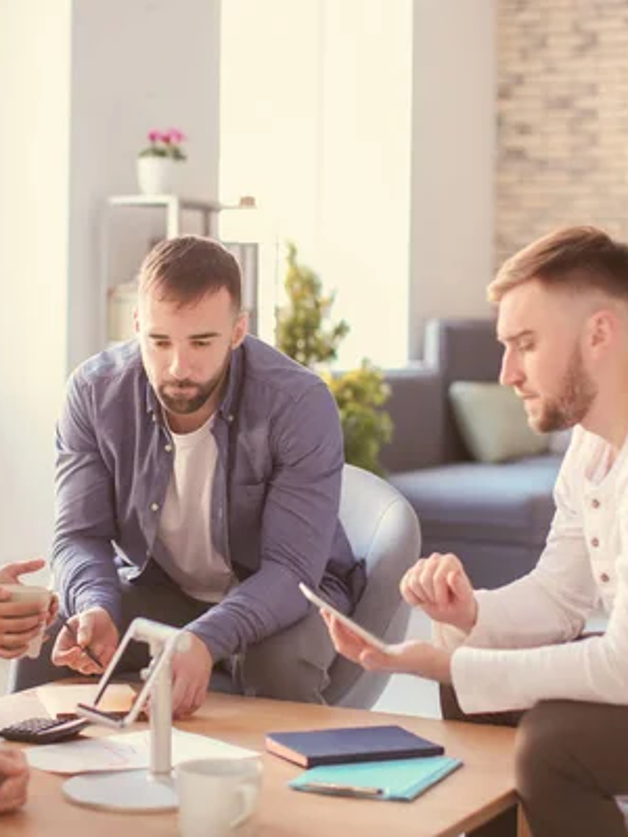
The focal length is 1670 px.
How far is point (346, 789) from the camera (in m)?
2.146
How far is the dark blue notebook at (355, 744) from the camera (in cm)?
232.4
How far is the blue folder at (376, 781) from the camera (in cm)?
219.5
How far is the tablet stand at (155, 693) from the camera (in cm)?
218.6
